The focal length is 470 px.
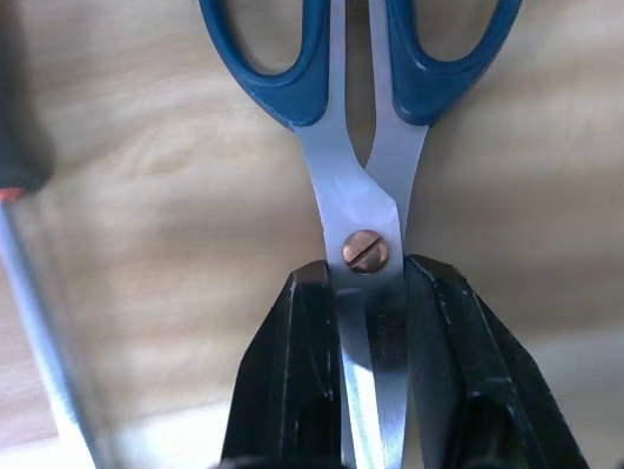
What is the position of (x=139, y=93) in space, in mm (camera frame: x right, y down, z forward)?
(-44, -36, 118)

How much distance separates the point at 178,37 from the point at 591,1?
10.4 cm

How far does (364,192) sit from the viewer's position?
98 mm

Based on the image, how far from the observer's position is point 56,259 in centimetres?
11.6

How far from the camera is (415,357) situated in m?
0.09

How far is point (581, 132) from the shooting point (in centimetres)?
10.8

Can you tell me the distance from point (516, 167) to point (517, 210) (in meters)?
0.01

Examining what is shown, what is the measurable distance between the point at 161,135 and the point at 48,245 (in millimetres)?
39

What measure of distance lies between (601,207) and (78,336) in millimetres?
130

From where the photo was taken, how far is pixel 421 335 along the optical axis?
0.276 feet

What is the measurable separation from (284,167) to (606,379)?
0.09m

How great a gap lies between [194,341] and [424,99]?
7.8cm

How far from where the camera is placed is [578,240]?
0.11 meters

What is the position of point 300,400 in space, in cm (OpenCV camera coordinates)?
(-0.2, 2.3, 6.4)

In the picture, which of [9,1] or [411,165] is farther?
[9,1]

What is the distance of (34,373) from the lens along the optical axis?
0.12 m

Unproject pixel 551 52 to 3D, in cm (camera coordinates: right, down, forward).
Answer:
(5.9, -4.5, 10.9)

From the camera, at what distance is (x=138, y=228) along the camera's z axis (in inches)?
4.56

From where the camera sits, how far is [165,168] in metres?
0.12
